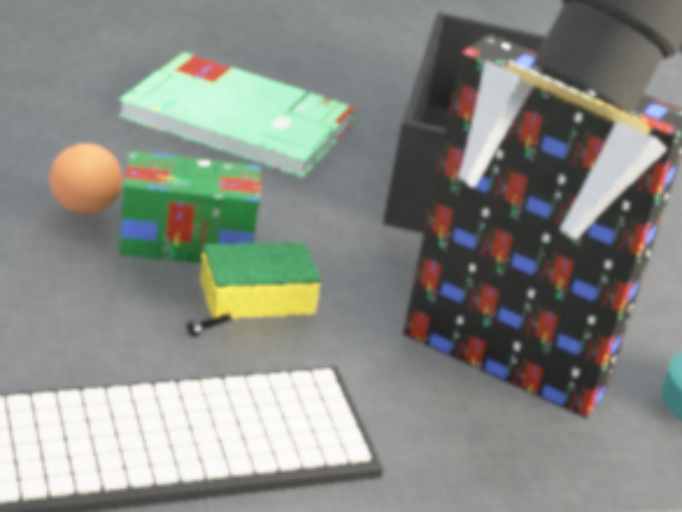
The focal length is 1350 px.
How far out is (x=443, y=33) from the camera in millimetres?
1592

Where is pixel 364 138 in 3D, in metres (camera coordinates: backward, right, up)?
(-1.554, 0.027, 0.135)

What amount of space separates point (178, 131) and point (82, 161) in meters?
0.211

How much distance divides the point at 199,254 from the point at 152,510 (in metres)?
0.332

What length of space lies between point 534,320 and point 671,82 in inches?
30.54

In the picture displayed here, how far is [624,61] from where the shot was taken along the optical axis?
67.9 centimetres

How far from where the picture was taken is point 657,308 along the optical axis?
1345 mm

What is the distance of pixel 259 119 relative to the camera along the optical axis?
1.509 meters

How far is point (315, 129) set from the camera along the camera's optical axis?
151.0cm

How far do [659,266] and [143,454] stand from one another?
629 millimetres

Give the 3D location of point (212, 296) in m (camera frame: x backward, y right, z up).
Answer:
(-1.219, -0.113, -0.036)

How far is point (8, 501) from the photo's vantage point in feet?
3.245

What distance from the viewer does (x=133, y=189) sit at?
125.0 centimetres

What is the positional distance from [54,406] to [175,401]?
3.66 inches

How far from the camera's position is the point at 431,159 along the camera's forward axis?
1.352 m

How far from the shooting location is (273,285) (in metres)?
1.221

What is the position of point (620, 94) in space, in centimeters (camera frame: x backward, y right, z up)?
(-68.3, 14.3, 8.3)
